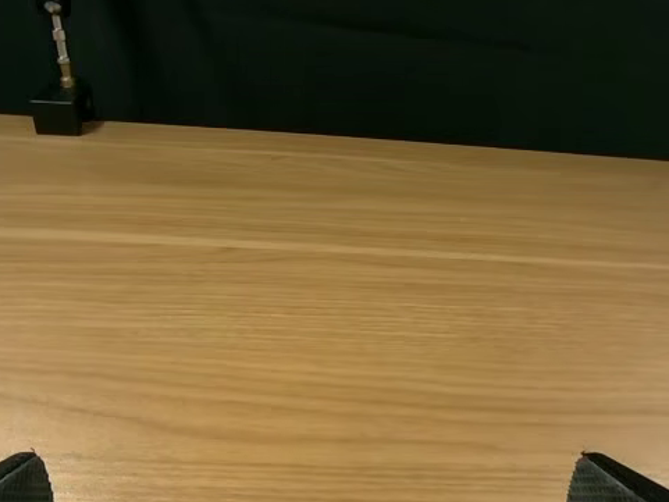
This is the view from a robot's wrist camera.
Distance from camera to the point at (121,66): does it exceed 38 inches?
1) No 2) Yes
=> 1) No
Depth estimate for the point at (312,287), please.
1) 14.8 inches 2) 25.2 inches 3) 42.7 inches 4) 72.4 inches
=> 1) 14.8 inches
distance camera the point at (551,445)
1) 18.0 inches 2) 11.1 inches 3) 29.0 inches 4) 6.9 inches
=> 2) 11.1 inches
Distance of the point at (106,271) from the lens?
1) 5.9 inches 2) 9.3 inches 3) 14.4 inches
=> 3) 14.4 inches
